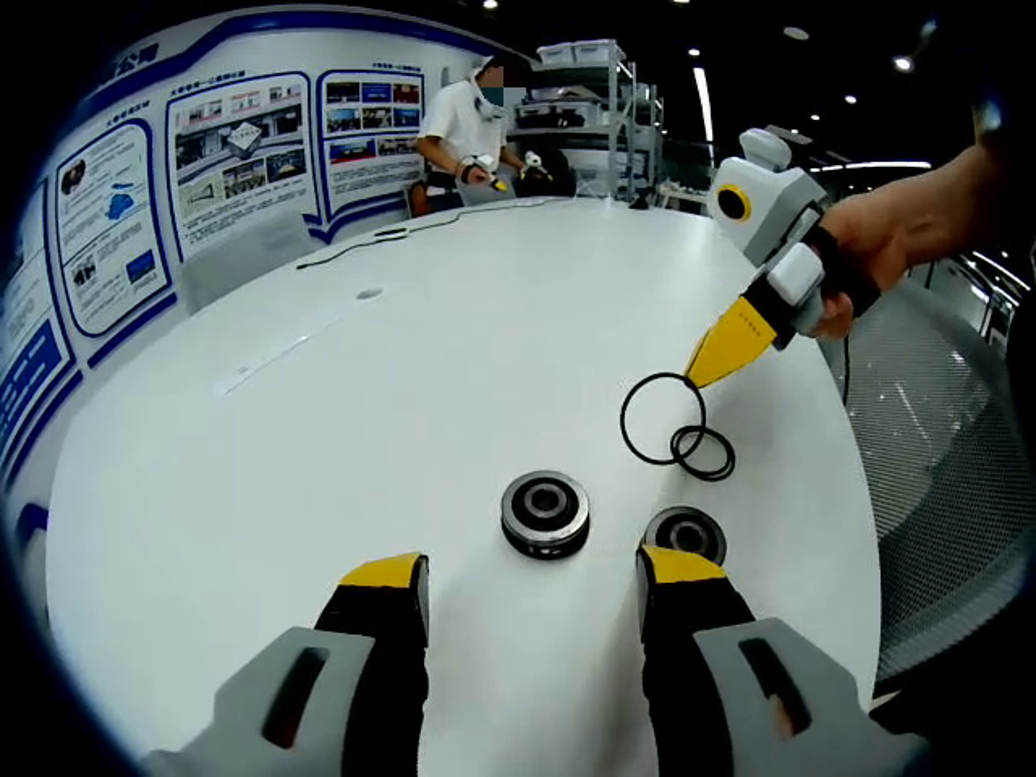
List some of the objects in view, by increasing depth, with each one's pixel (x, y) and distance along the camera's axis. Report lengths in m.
- round metal bearing: [680, 528], 0.138 m
- round metal bearing: [544, 513], 0.149 m
- plastic storage bin: [559, 114], 1.851 m
- plastic storage bin: [585, 161], 2.159 m
- plastic storage bin: [645, 136], 2.564 m

